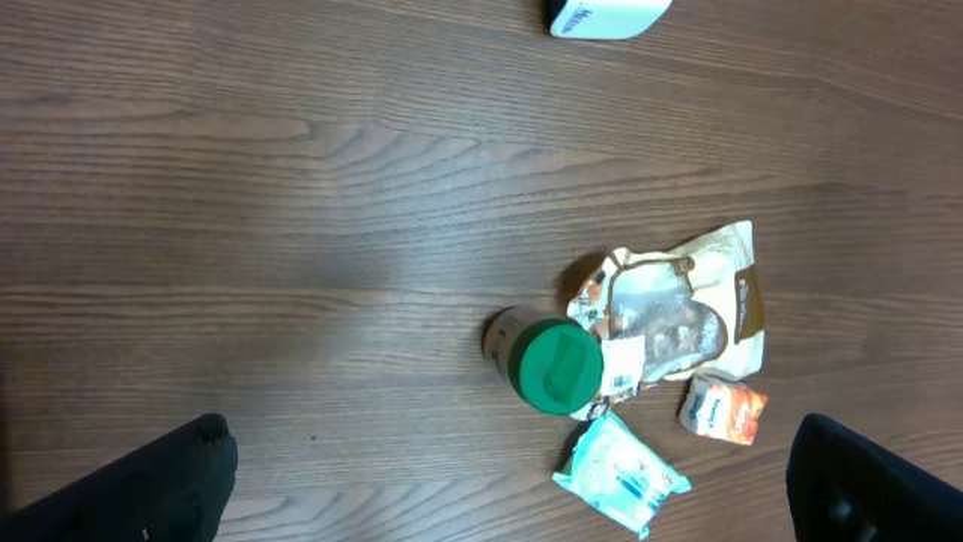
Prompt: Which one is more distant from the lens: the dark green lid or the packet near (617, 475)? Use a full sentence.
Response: Between the dark green lid and the packet near (617, 475), the object deeper in the scene is the packet.

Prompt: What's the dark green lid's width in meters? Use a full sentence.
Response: For the dark green lid, the width is 0.067 m.

